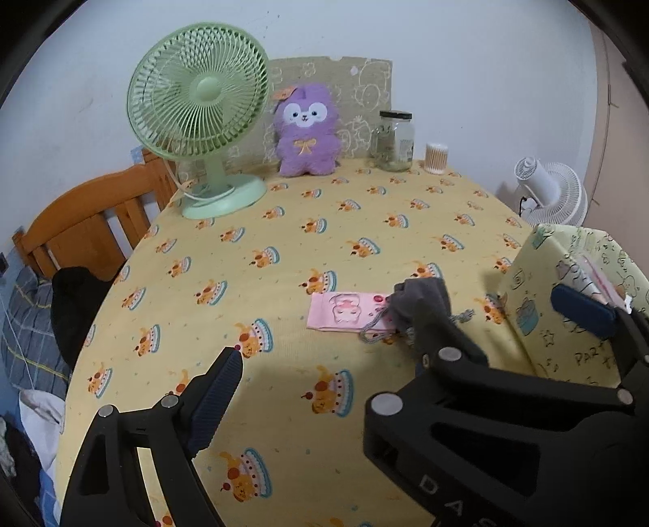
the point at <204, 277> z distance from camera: 10.4 inches.
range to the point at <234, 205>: 15.3 inches.
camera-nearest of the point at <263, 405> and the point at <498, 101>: The point at <263, 405>.
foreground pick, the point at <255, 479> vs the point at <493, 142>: The point at <255, 479>.
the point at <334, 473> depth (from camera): 4.9 inches.
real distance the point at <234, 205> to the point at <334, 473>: 15.7 inches.
